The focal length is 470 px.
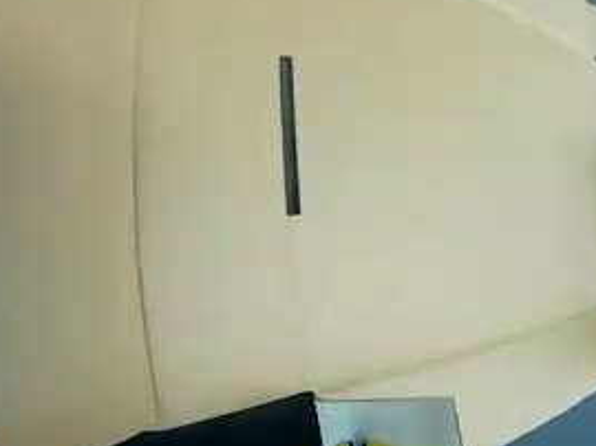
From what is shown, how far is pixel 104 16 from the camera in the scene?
10.1 centimetres

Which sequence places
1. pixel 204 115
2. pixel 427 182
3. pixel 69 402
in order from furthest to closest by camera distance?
pixel 427 182 > pixel 204 115 > pixel 69 402

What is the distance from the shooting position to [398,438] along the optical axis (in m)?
0.11

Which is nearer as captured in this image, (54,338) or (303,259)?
(54,338)

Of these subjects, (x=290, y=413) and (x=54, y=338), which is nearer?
(x=54, y=338)

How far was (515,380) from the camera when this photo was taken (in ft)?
0.53

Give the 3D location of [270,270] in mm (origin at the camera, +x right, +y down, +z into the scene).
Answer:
(-7, 12, 118)

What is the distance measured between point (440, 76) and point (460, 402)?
4.55 inches

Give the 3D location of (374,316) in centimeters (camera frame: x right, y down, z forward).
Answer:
(2.2, 2.7, 13.3)

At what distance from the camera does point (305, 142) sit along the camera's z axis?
12.6cm

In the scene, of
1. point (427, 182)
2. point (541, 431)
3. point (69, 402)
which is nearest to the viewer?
point (69, 402)

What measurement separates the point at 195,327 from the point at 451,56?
0.13 metres

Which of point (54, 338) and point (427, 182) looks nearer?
point (54, 338)

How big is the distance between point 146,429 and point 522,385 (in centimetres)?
14.4

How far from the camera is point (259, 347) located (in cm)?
11.5

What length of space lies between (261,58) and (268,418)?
96mm

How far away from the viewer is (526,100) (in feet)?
0.58

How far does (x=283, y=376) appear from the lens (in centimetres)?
11.7

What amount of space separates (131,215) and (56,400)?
0.05 meters

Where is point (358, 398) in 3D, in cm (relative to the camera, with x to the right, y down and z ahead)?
(1.7, 5.1, 12.7)

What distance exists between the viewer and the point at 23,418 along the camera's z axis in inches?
3.38

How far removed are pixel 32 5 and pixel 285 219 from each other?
0.09 meters

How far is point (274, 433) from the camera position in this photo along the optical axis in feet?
0.38
